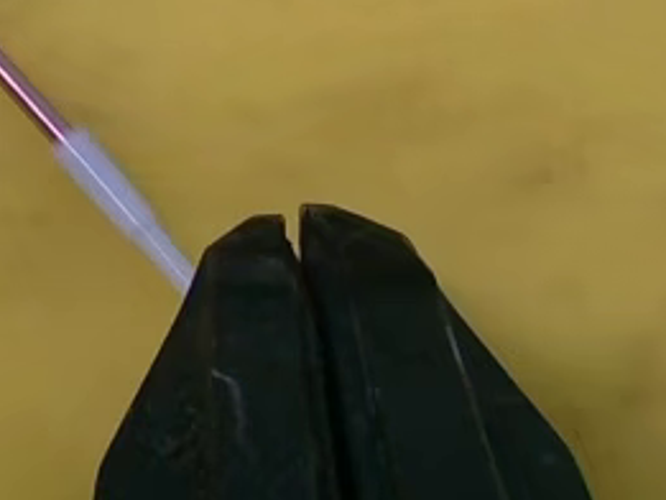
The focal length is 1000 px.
The spot at pixel (185,258) appears at a camera distance of 11.5 centimetres.
The spot at pixel (325,399) and the spot at pixel (185,258) sit about 4.5 centimetres from each other.
From the look of it, the spot at pixel (95,233) is 11.5 centimetres from the camera.
A straight line from the spot at pixel (437,174) to the spot at pixel (532,146) would be 1.3 centimetres long.
The spot at pixel (37,269) lies at roughly 11.3 centimetres from the camera.
The estimated depth of the spot at pixel (532,146) from the camera is 12.6 centimetres.
